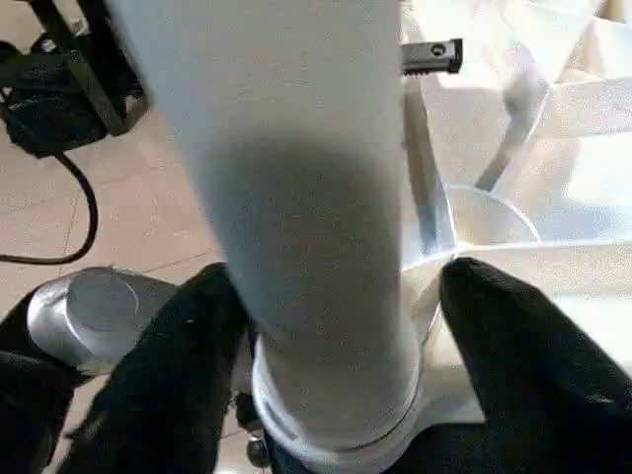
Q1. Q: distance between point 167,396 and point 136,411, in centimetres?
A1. 0.5 cm or so.

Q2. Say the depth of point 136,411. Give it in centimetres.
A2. About 5.8 cm.

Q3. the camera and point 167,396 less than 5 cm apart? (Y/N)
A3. N

